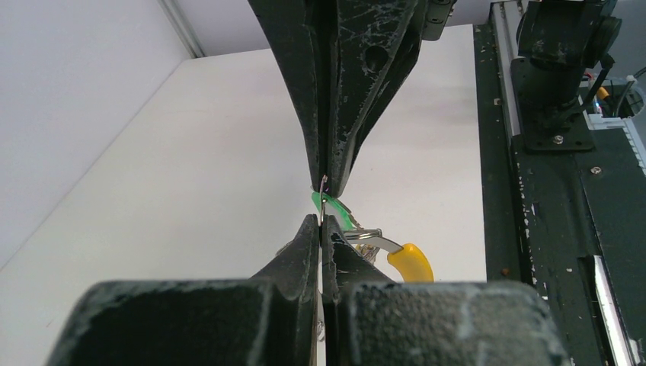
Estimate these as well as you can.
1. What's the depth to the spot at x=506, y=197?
about 38.5 centimeters
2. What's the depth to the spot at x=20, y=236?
about 53.7 centimeters
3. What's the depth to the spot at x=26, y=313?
about 44.5 centimeters
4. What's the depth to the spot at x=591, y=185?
about 35.1 centimeters
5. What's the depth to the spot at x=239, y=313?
about 3.2 centimeters
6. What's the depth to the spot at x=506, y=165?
about 41.3 centimeters
